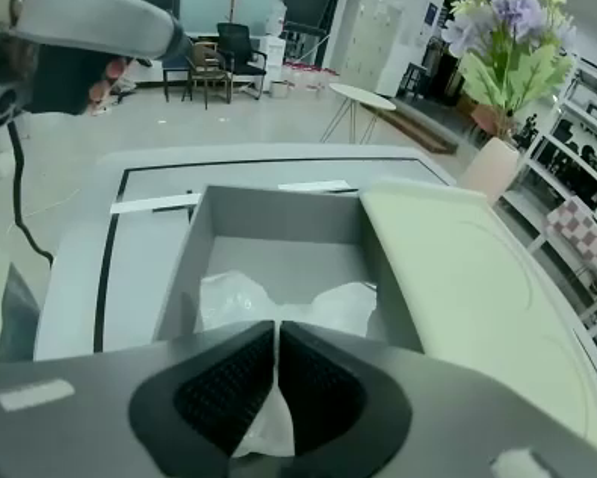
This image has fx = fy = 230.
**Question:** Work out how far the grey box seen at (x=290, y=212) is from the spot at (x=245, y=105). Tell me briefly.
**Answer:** I'd say 2.92 m.

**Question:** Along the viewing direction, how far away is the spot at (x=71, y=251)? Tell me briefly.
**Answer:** Maybe 0.15 m.

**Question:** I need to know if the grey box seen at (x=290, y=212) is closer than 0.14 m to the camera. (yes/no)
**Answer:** no

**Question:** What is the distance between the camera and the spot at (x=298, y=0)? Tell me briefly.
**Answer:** 2.48 m or so.

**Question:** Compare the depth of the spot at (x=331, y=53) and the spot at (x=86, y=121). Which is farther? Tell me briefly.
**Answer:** The spot at (x=331, y=53) is further away.

